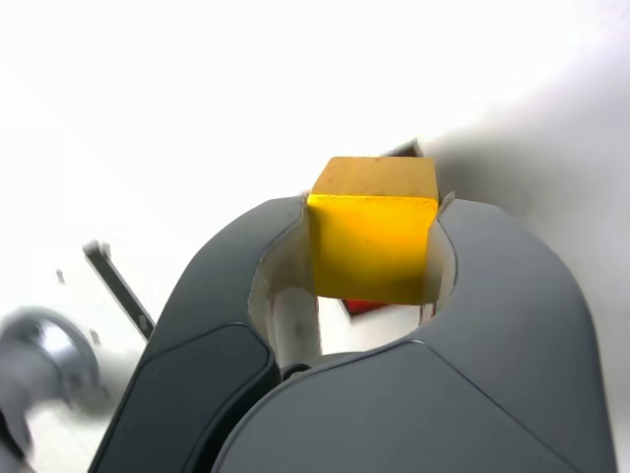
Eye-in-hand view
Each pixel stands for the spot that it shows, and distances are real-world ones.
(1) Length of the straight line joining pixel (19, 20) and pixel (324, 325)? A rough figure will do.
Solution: 31 cm
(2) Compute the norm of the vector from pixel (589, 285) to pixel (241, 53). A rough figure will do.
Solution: 28 cm
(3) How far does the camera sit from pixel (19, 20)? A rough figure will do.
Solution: 27 cm
